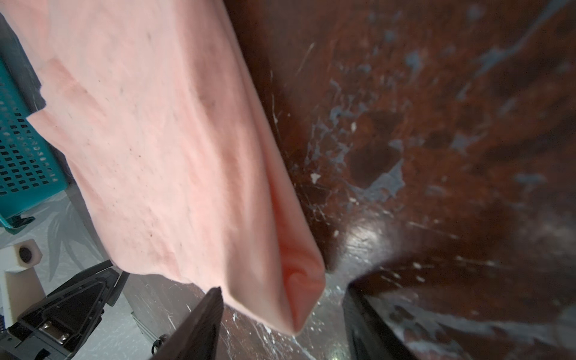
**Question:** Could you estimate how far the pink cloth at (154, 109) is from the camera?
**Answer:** 9.5 cm.

